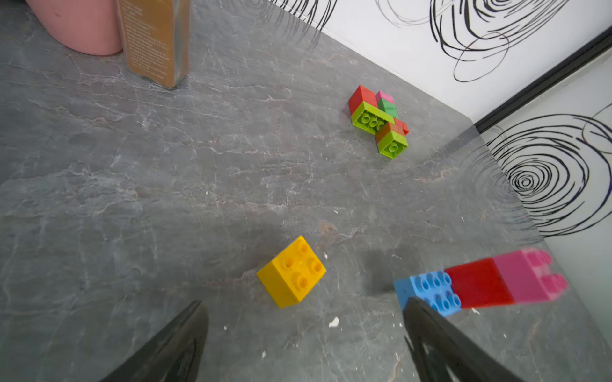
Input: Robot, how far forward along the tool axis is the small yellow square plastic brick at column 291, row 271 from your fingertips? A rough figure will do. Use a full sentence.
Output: In the pointing direction, the distance still to close between the jaws and the small yellow square plastic brick at column 291, row 271 is 5 cm.
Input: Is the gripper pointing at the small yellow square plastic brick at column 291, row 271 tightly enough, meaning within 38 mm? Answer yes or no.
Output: Yes.
